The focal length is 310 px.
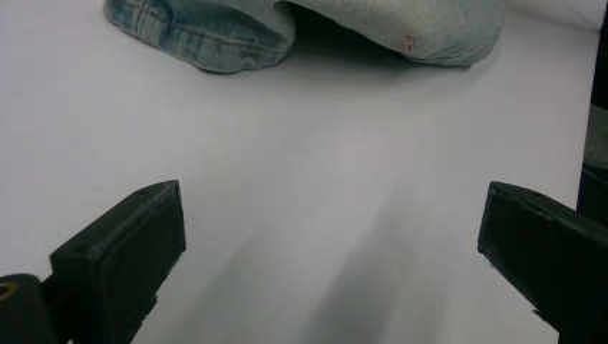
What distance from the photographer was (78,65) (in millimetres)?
167

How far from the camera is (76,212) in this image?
123 mm

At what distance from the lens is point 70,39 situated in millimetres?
177

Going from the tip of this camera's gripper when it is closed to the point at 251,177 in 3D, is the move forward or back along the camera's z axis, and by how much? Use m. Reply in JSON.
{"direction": "forward", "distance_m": 0.033}

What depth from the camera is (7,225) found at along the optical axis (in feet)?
0.382

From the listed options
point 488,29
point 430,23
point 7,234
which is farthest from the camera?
point 488,29

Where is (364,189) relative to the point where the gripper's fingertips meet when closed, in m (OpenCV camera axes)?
(0.020, 0.001, 0.039)

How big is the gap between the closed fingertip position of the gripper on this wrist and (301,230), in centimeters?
3.0

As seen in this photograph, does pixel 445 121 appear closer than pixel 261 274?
No

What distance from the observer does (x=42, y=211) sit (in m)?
0.121

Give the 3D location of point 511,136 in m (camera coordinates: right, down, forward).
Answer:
(0.129, -0.022, 0.193)

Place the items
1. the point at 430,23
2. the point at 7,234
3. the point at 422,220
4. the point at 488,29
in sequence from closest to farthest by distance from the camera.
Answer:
the point at 7,234 < the point at 422,220 < the point at 430,23 < the point at 488,29

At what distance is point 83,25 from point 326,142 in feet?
0.535

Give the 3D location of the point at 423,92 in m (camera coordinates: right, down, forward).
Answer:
(0.078, -0.052, 0.203)

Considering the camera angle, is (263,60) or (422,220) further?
(263,60)

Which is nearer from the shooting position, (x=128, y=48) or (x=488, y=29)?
(x=128, y=48)

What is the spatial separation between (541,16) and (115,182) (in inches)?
15.07

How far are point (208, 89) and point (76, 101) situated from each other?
6.4cm

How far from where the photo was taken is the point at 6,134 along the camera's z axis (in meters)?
0.137

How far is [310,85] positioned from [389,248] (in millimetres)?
106

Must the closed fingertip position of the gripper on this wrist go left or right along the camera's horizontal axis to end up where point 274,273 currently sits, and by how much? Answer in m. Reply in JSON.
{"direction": "left", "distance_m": 0.021}

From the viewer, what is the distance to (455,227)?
0.149 m

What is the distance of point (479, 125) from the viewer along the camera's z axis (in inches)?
7.63

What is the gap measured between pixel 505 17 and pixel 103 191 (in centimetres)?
34.2

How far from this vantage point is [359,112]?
0.182 meters

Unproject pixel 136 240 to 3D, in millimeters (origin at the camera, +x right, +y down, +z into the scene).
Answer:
(-36, 14, 66)

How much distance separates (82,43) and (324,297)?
191 millimetres
